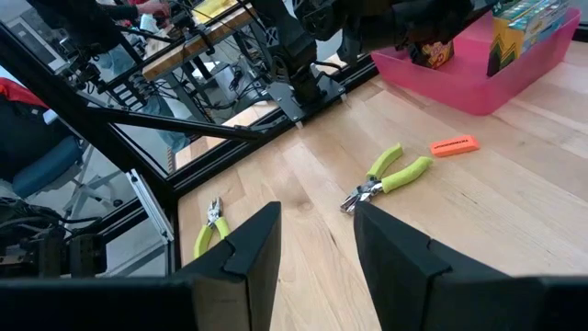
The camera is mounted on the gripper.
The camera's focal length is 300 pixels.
forward reach from fingertips to the pliers located at <378, 184> (metres): 0.273
forward reach from fingertips to the orange eraser located at <464, 143> (metres): 0.286
sideways offset of the pliers located at <378, 184> from fingertips (metres; positive means left): -0.106
the orange eraser located at <464, 143> offset left or right of the gripper (metres; positive means left): -0.219
